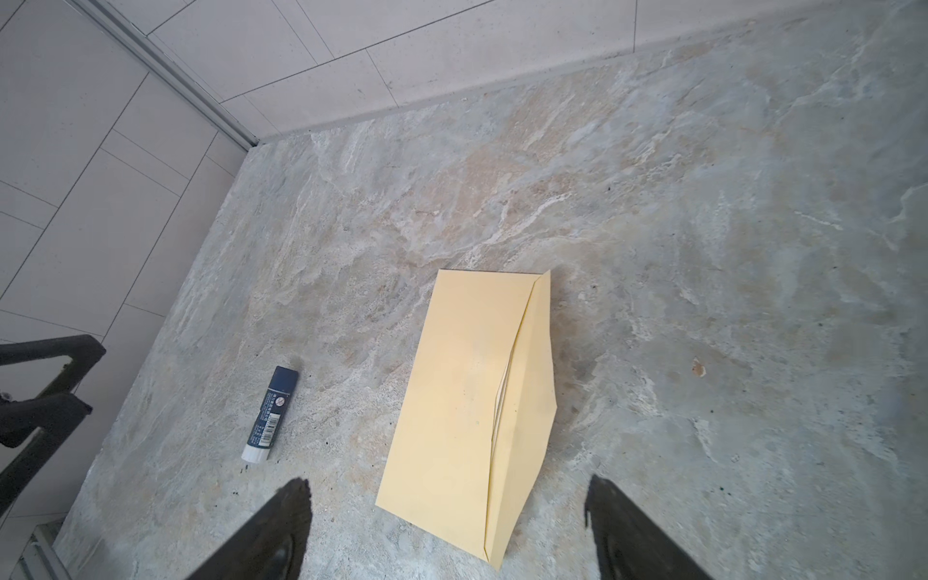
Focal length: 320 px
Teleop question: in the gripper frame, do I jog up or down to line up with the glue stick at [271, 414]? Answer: down
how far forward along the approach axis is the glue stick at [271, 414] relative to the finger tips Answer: 8.5 inches
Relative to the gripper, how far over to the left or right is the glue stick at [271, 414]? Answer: left: 7.6 inches
